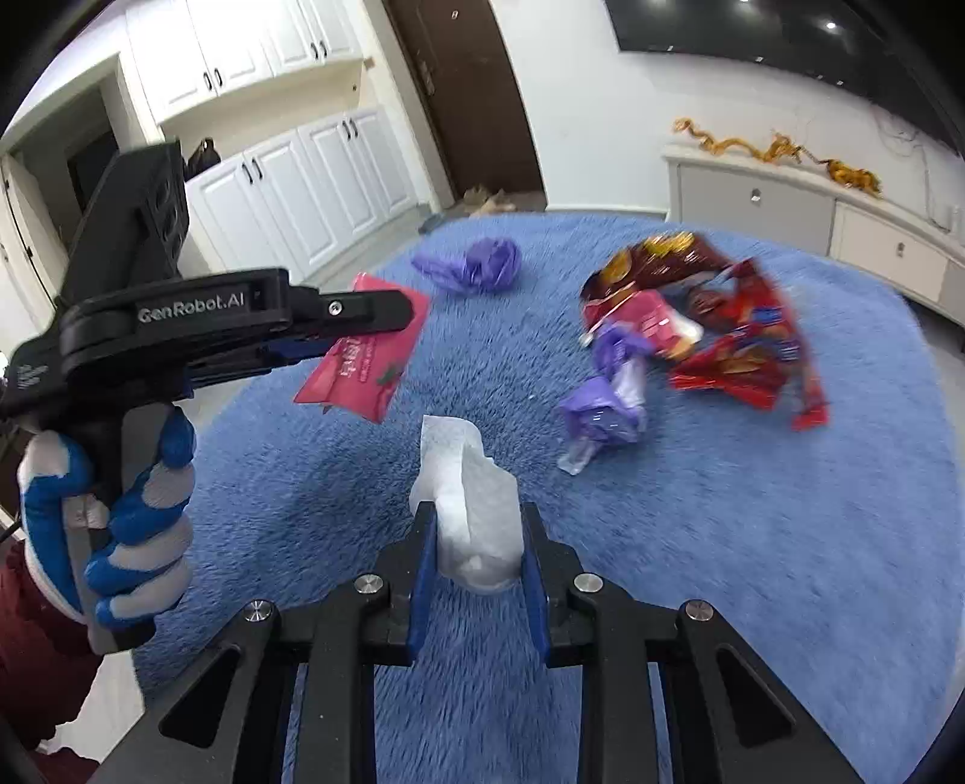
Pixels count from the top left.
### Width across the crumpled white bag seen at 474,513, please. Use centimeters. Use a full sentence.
The width across the crumpled white bag seen at 474,513 works out to 3.5 centimeters.

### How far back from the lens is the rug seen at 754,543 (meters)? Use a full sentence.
The estimated depth of the rug seen at 754,543 from the camera is 0.114 meters.

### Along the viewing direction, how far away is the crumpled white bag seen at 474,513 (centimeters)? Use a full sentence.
The crumpled white bag seen at 474,513 appears at a camera distance of 11.1 centimeters.

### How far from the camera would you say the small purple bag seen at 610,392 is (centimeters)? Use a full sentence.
Along the camera's viewing axis, the small purple bag seen at 610,392 is 15.1 centimeters out.

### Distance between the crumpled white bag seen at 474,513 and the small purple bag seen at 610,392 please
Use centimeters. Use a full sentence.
As the crow flies, the crumpled white bag seen at 474,513 to the small purple bag seen at 610,392 is 8.1 centimeters.

